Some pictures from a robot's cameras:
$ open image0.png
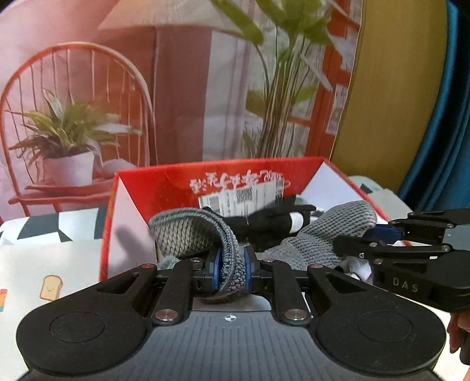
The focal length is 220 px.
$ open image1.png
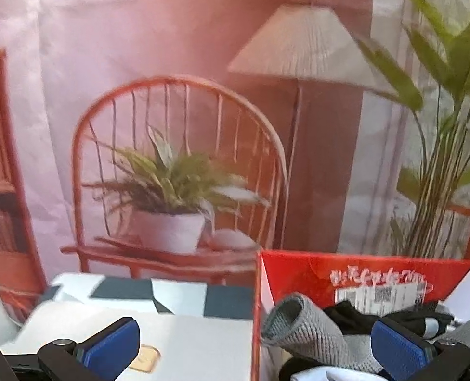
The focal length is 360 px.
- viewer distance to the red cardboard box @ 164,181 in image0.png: 10.3 inches
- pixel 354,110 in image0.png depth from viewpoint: 20.1 inches
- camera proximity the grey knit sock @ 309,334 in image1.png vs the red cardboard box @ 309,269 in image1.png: The grey knit sock
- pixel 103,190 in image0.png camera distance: 18.6 inches
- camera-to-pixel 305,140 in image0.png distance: 21.7 inches
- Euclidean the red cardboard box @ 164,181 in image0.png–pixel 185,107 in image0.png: 9.0 inches
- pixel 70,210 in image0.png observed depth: 18.4 inches
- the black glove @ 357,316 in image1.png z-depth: 13.7 inches
